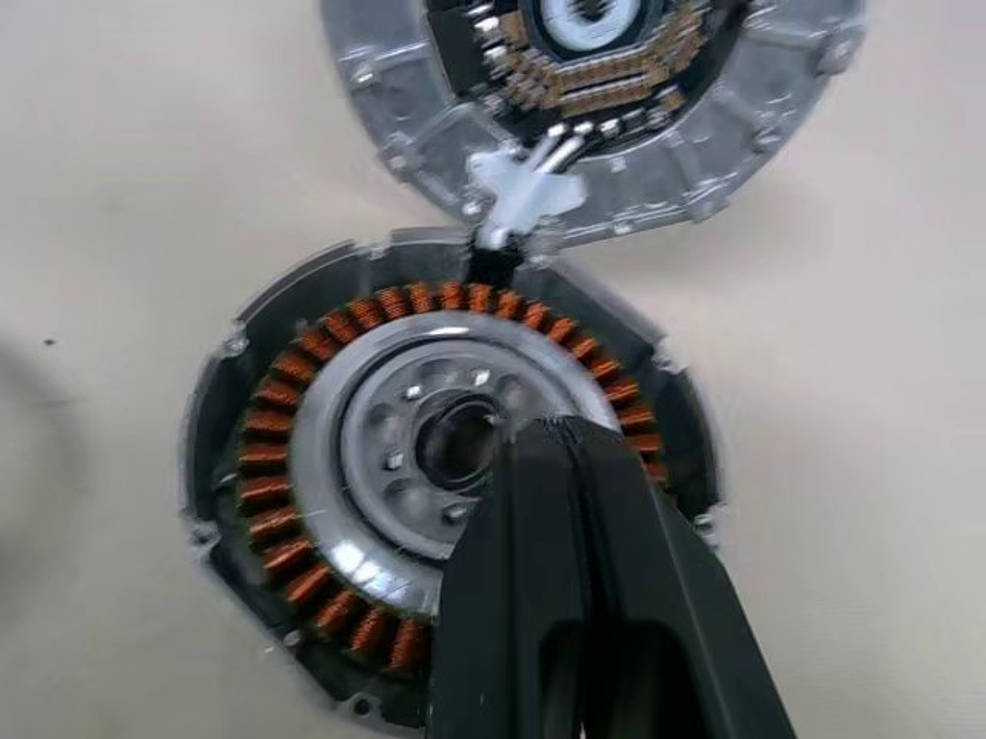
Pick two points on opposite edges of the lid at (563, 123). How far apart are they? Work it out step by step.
Real size ≈ 8.3 cm
Opposite edges: (364, 123), (800, 123)
Apparent size = 800 - 364 = 436 px
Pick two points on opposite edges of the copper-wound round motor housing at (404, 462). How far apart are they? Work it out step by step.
Real size ≈ 8.8 cm
Opposite edges: (230, 590), (623, 303)
Apparent size = √((623 - 230)² + (590 - 303)²) = 487 px
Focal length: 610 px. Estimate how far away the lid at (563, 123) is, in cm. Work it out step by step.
Depth = focal length × real size / apparent size = 610 × 8.3 / 436 = 11.6 cm
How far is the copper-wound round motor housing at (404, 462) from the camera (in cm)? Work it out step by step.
Depth = focal length × real size / apparent size = 610 × 8.8 / 487 = 11.0 cm
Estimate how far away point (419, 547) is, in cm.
9.8
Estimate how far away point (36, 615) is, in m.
0.10
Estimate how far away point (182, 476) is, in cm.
9.2
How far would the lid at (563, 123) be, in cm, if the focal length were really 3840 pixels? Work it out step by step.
Depth = focal length × real size / apparent size = 3840 × 8.3 / 436 = 73.1 cm
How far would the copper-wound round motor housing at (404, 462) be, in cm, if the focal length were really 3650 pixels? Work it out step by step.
Depth = focal length × real size / apparent size = 3650 × 8.8 / 487 = 66.0 cm
